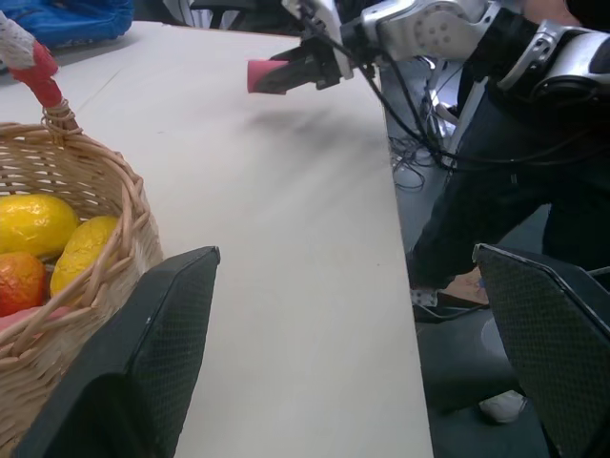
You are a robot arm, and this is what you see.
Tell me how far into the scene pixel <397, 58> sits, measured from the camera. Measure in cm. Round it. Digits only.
39
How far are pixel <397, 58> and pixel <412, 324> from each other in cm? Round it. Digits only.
27
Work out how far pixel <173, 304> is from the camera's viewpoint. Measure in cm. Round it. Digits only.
7
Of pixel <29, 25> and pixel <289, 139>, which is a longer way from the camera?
pixel <29, 25>
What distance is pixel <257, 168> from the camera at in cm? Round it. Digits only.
40
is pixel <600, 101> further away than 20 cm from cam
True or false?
True.
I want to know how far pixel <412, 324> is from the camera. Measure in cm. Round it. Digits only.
28
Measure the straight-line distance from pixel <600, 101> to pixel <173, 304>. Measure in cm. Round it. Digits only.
40
